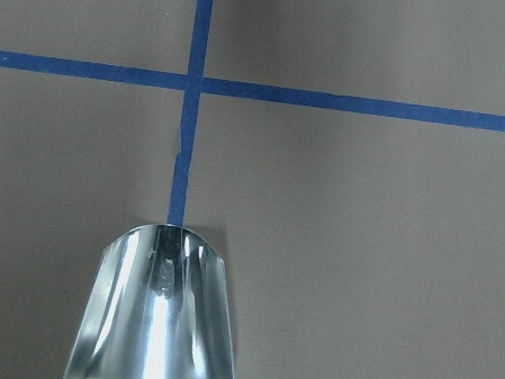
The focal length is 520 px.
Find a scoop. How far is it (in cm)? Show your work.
Location: (153, 337)
Edges: (86, 309), (227, 309)
Size in the image = 227 − 86 = 141 px
Real size ≈ 8.4 cm
Depth = focal length × real size ÷ size in the image = 520 × 8.4 ÷ 141 = 31.0 cm
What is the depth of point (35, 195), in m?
0.32
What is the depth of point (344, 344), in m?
0.33
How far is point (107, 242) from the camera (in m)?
0.33
